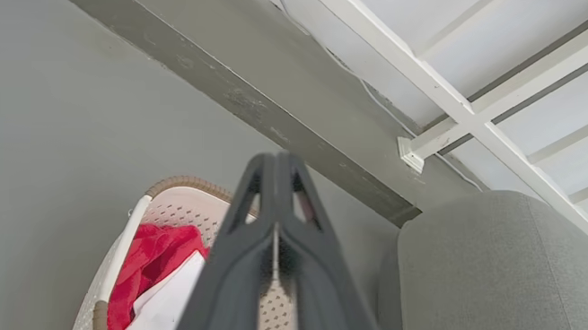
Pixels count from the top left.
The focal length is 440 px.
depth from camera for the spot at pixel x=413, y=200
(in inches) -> 38 inches.
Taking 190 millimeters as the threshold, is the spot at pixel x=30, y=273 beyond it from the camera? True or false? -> True.
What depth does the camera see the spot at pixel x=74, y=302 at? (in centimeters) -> 46 centimeters.
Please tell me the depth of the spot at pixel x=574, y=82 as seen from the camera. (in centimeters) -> 109 centimeters.
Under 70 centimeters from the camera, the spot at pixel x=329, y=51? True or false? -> False.
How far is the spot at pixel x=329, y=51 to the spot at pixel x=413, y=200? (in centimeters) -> 41 centimeters.
